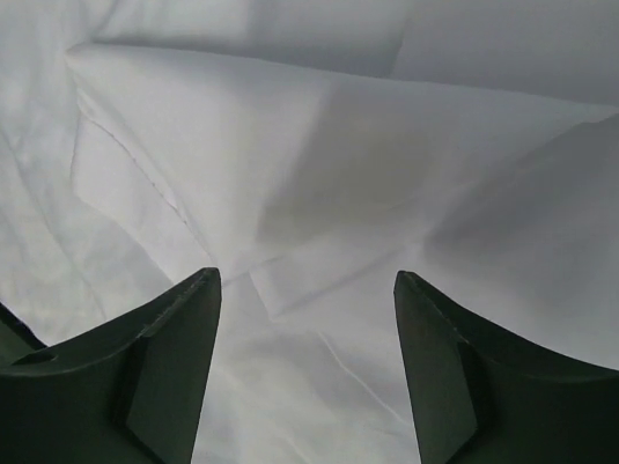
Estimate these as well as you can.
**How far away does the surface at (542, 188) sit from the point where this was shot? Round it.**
That's 5 inches.

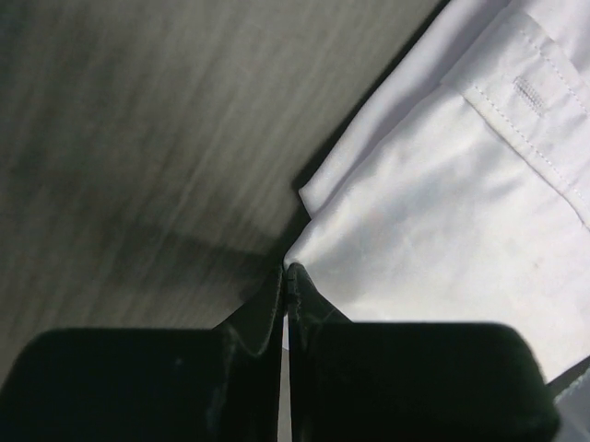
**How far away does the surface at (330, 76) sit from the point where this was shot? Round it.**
That's 5 inches.

